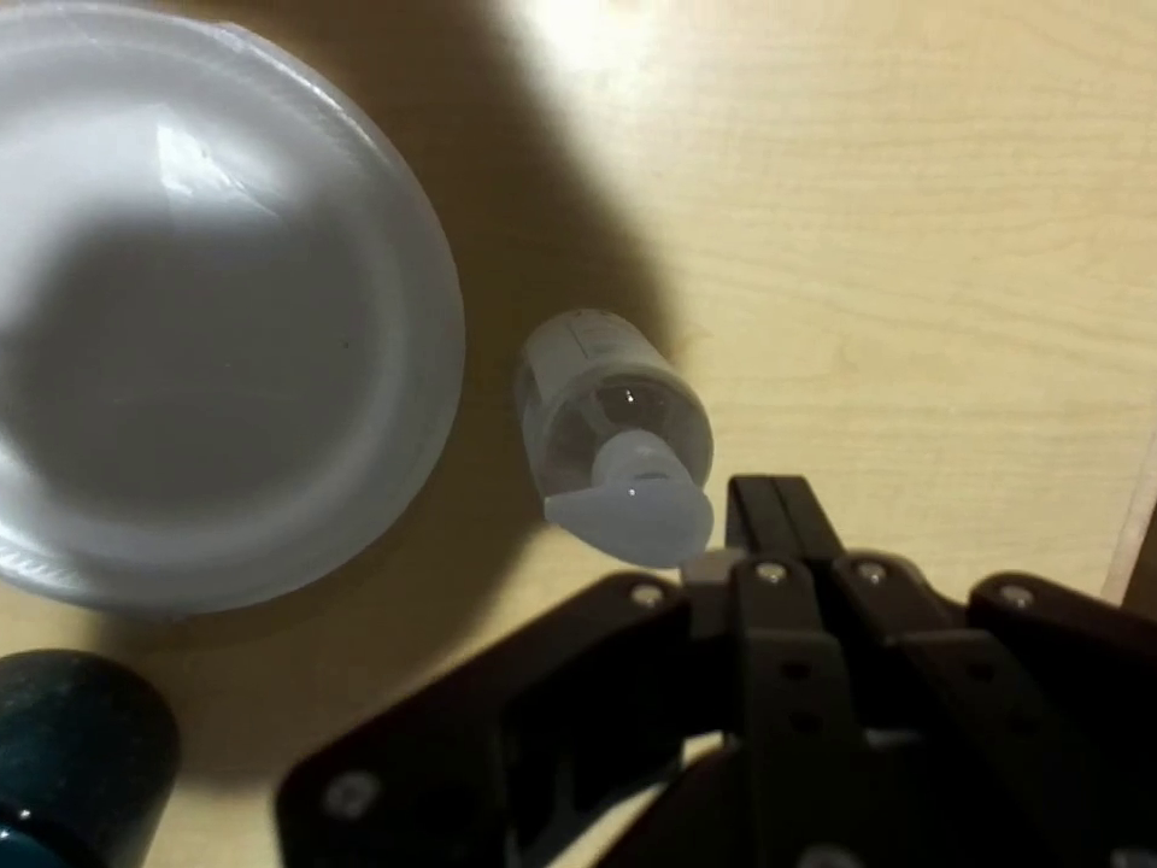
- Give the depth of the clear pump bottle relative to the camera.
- 9.8 inches
